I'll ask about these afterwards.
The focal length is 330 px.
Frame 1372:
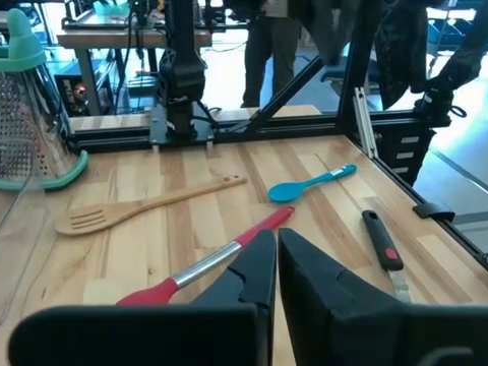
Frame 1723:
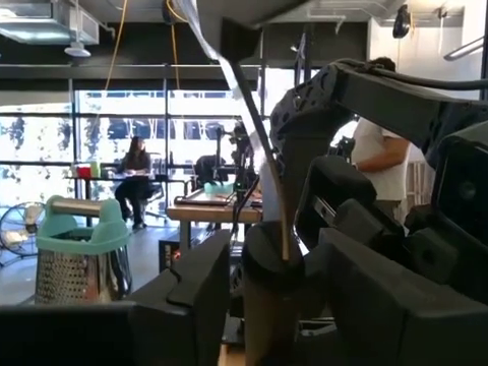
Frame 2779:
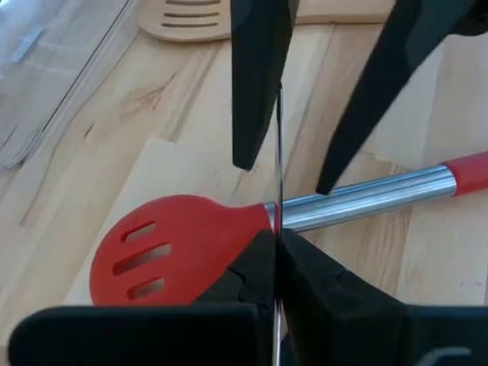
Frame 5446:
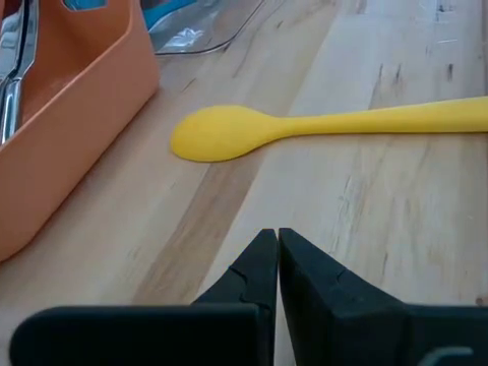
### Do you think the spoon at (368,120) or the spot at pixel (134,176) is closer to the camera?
the spoon at (368,120)

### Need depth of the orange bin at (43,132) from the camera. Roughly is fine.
0.16 m

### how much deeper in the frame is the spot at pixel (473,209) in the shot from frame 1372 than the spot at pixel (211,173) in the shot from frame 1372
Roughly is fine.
1.34 m

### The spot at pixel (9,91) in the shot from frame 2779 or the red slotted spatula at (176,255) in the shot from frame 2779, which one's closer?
the red slotted spatula at (176,255) in the shot from frame 2779

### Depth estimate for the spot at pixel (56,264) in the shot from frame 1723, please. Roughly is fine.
0.46 m

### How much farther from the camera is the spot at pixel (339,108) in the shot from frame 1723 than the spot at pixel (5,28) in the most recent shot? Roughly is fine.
0.11 m

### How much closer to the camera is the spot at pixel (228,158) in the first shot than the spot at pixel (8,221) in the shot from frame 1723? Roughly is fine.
2.71 m

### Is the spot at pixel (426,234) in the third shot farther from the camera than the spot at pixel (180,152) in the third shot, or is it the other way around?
the spot at pixel (180,152) in the third shot

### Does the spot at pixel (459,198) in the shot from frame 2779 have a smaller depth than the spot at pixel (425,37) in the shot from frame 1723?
yes

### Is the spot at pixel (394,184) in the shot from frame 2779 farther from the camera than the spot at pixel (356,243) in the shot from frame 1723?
yes

